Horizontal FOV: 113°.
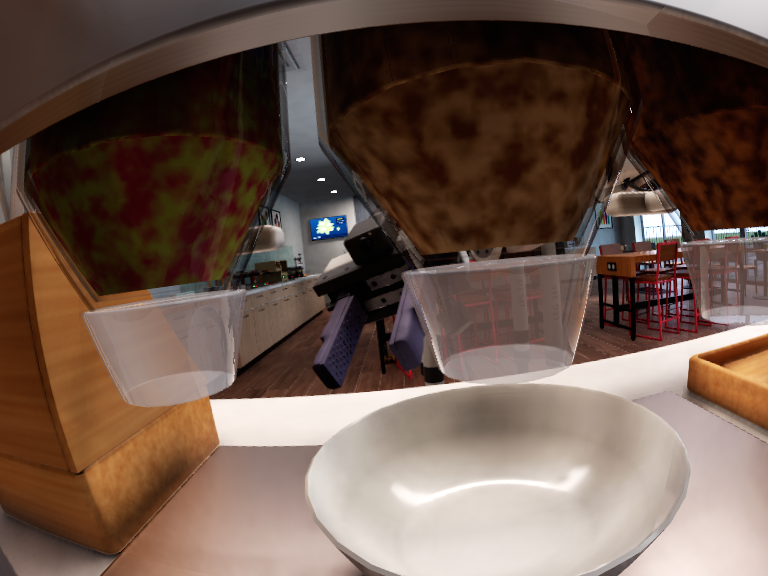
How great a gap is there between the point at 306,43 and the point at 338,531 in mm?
3092

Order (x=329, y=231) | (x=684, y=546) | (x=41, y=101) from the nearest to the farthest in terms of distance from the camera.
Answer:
(x=41, y=101) < (x=684, y=546) < (x=329, y=231)

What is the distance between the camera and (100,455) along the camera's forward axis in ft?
0.629

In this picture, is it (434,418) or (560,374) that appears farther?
(560,374)

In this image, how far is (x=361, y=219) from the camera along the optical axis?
984.4cm

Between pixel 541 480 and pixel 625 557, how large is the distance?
116 mm

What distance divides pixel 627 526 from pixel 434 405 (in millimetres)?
126

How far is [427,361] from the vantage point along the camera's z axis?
909 mm

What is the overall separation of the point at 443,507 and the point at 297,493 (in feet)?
0.349

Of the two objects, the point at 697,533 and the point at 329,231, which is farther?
the point at 329,231

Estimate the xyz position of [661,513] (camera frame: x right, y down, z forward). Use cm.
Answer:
(9.2, 7.5, 9.1)

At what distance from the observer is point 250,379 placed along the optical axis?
152.28 inches

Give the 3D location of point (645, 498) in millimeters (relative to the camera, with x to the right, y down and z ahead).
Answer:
(105, 85, 116)

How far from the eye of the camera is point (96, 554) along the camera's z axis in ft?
0.565

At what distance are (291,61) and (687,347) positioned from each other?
3159mm

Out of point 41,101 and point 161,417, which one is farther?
point 161,417

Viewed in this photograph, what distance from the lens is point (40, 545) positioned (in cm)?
16.2

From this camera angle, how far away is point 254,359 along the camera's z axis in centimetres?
455.7

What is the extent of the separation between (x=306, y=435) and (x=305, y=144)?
5.205 metres

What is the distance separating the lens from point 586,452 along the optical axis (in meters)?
0.170

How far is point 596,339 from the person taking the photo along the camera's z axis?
3770 millimetres

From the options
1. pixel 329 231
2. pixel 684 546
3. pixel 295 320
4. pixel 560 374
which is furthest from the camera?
pixel 329 231

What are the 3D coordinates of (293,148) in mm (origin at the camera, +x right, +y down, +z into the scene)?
(-1272, -1961, 5125)
